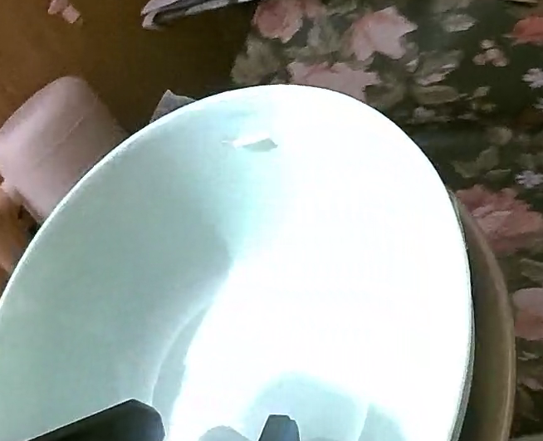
1. In this picture, how far from the camera is pixel (437, 234)?
9.0 centimeters
2. Let me know the depth of pixel (291, 45).
29.6 centimeters
3. Which has the larger depth value, pixel (100, 373) or pixel (333, 27)?
pixel (333, 27)
4. Which one is less deep in the scene, pixel (206, 303) or pixel (357, 46)?
pixel (206, 303)
5. What depth does the camera see pixel (56, 415) at?
14.9 centimeters
6. Give an estimate of the distance between pixel (357, 46) and pixel (206, 303).
17.5 centimeters
7. Give an estimate of the distance between pixel (56, 415) and pixel (100, 373).
2.2 centimeters
8. Measure how far pixel (291, 45) and pixel (333, 27) are from each other.
3.1 centimeters
